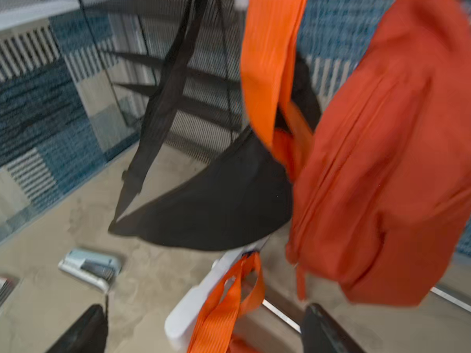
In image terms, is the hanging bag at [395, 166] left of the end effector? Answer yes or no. no
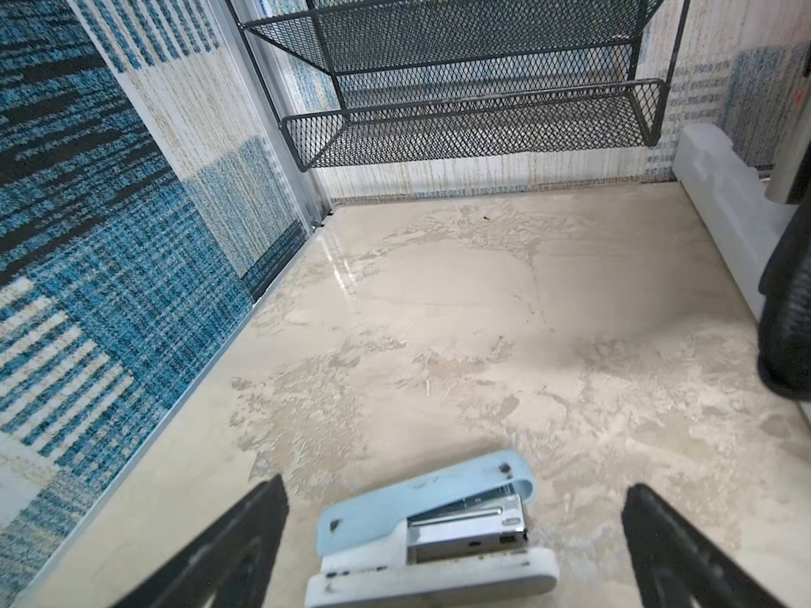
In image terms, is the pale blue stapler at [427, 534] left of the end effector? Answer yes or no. yes
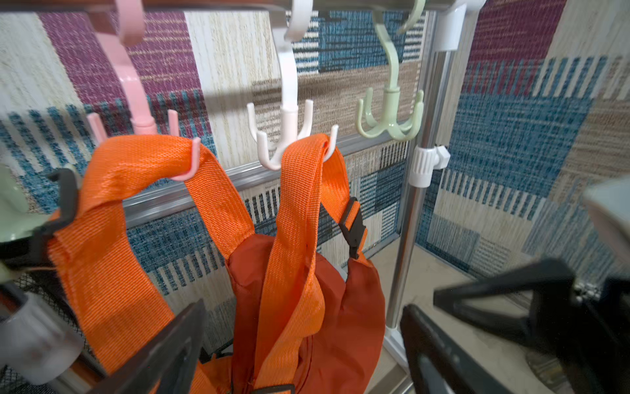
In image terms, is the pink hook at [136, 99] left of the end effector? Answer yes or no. yes
